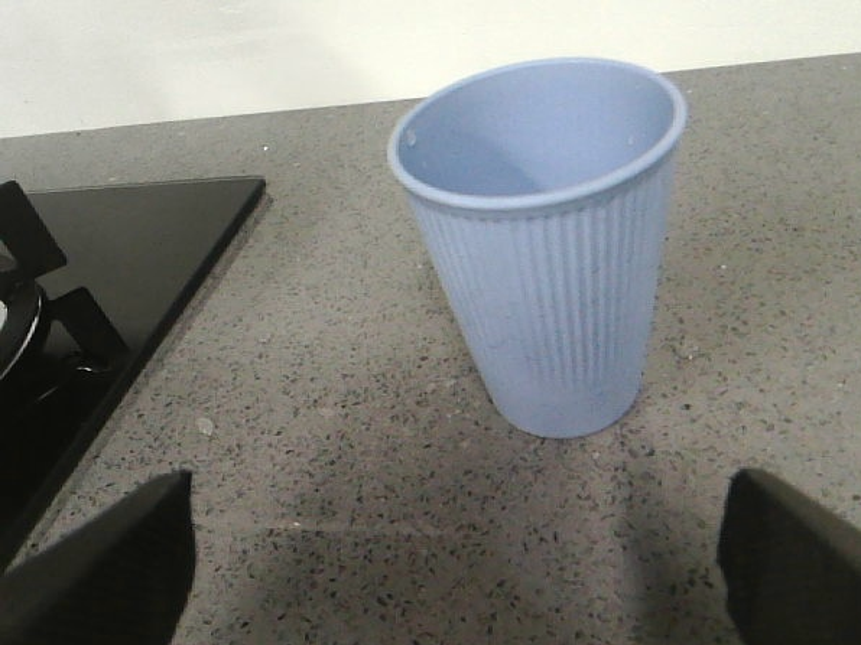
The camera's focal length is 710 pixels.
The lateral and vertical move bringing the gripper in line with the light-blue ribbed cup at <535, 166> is two centimetres right and four centimetres up.
